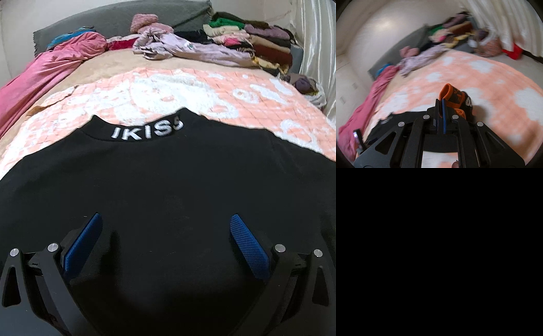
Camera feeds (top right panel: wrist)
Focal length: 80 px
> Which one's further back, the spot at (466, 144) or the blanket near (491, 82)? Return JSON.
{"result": "blanket near (491, 82)"}
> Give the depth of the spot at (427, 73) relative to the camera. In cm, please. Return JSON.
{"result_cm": 58.3}
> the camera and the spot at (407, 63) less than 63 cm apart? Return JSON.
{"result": false}
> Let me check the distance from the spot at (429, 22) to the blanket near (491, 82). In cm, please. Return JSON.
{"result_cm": 224.2}
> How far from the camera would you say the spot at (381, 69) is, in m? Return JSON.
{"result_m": 1.669}
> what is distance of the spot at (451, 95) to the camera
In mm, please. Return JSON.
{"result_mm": 130}
